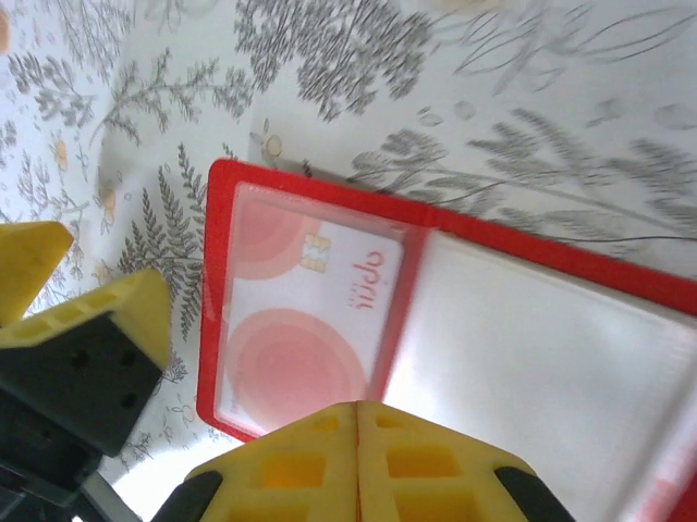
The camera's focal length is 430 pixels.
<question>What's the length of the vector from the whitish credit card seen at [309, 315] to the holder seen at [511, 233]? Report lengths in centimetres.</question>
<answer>6.7 cm</answer>
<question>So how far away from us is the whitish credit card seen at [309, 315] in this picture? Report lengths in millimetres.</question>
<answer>139 mm</answer>
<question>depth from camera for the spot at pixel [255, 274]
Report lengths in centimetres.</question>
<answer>14.2 cm</answer>
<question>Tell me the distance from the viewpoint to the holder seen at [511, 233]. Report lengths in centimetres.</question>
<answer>11.2 cm</answer>
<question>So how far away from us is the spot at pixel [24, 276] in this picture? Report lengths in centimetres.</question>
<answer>22.6 cm</answer>
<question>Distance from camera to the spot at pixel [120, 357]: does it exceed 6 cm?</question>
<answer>yes</answer>
